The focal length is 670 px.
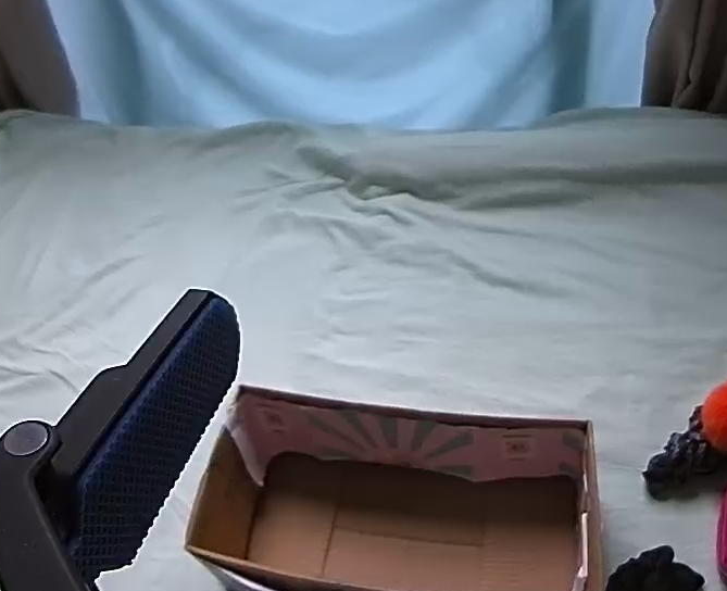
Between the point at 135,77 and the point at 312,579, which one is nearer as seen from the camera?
the point at 312,579

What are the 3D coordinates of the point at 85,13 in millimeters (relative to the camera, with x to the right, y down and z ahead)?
(-574, -501, 1158)

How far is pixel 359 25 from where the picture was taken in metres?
1.091

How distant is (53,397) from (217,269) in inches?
11.28

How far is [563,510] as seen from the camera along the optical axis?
58.5cm

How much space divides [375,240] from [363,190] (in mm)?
97

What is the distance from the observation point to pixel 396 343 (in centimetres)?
77.1

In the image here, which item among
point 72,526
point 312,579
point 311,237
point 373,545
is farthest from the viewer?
point 311,237

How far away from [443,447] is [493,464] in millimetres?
49

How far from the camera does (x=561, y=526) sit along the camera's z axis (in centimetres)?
57.5

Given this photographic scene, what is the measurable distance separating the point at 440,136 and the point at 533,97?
27.2 centimetres

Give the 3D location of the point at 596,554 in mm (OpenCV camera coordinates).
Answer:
(164, 210, 473)

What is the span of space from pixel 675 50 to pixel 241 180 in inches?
27.53

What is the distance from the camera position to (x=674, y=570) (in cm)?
50.4

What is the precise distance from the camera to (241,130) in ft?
3.621

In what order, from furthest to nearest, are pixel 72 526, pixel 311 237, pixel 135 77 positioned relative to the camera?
pixel 135 77, pixel 311 237, pixel 72 526

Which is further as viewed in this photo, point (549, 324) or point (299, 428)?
point (549, 324)

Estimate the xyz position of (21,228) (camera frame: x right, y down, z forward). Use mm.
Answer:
(-569, -70, 1003)

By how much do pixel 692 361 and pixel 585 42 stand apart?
64.2 centimetres

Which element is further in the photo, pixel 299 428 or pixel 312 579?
pixel 299 428

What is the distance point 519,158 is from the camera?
2.996 feet

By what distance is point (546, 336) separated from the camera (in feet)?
2.442

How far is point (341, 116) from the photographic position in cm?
121.3
